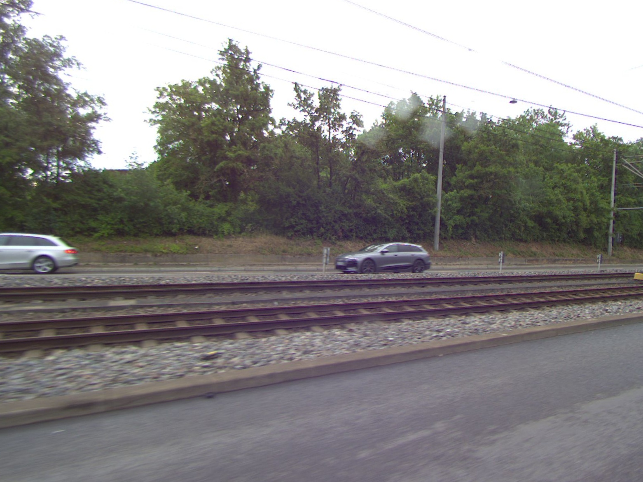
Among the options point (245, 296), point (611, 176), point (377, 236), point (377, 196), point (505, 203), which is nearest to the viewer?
point (245, 296)

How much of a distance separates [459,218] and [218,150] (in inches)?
779

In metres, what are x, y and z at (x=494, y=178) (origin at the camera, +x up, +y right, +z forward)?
(5.46, 15.80, 36.28)

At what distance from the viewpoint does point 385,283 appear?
12.7 metres

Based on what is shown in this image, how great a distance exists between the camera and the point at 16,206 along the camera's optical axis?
67.4 ft

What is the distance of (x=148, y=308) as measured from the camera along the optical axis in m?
8.12

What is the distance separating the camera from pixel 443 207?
107ft

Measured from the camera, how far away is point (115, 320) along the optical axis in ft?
23.4

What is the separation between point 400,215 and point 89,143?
783 inches

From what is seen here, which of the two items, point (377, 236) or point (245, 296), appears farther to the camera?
point (377, 236)

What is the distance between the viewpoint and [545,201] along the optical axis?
125 feet

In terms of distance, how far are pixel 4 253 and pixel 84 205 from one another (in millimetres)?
7015

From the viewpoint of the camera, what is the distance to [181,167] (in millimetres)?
29627

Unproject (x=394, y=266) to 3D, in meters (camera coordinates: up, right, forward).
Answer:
(-1.12, 3.38, 18.60)

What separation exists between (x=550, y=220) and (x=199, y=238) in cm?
3338

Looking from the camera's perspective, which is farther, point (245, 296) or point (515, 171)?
point (515, 171)

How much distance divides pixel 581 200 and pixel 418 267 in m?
32.1

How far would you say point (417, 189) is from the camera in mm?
29884

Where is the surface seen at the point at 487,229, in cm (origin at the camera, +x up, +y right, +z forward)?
(95, 1467, 3510)

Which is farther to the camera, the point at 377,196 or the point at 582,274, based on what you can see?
the point at 377,196

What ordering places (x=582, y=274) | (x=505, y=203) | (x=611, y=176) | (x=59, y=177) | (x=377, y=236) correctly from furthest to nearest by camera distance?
1. (x=611, y=176)
2. (x=505, y=203)
3. (x=377, y=236)
4. (x=59, y=177)
5. (x=582, y=274)

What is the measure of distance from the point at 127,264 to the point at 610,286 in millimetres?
20072

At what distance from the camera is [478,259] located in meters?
31.7
